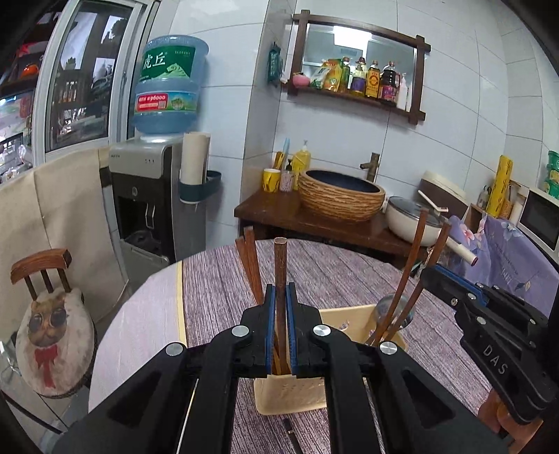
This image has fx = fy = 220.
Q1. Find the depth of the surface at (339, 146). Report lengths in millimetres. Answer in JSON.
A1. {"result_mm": 1025}

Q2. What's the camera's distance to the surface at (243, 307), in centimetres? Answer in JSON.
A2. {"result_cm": 38.0}

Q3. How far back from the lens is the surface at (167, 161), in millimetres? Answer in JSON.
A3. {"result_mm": 566}

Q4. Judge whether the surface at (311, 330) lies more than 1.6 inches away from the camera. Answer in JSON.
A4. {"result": true}

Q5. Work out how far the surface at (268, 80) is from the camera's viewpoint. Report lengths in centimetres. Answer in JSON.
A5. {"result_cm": 71.9}

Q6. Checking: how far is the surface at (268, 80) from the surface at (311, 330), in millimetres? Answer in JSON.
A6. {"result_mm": 933}

